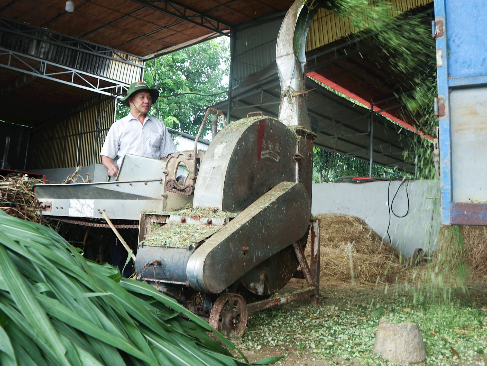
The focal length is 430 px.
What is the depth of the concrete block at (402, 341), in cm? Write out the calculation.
Opposite edges: (372, 349), (425, 349)
Real span ≈ 33.6 cm
Span in the image = 425 - 372 = 53 px
Depth = focal length · real span / span in the image = 430 · 33.6 / 53 = 272.6 cm
